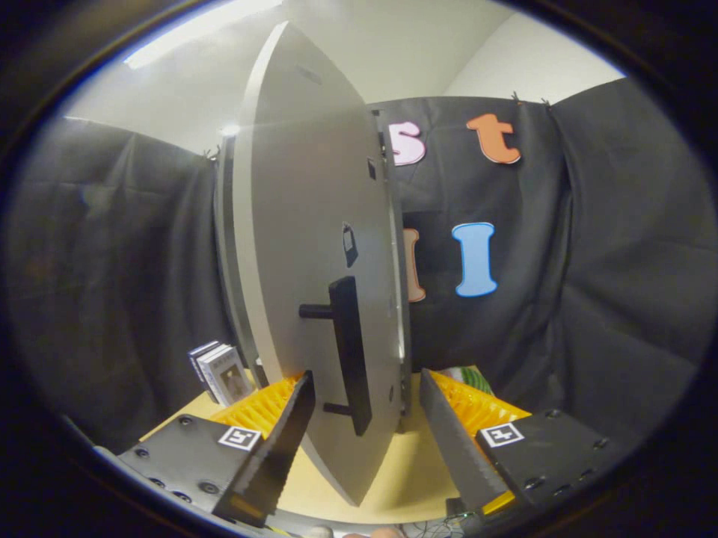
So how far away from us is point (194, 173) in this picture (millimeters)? 865
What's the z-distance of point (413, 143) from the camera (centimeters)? 81.4
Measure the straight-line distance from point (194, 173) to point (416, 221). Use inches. 40.6
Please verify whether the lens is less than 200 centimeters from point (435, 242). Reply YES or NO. YES
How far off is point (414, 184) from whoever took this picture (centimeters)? 86.1
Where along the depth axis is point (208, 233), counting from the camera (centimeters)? 97.3
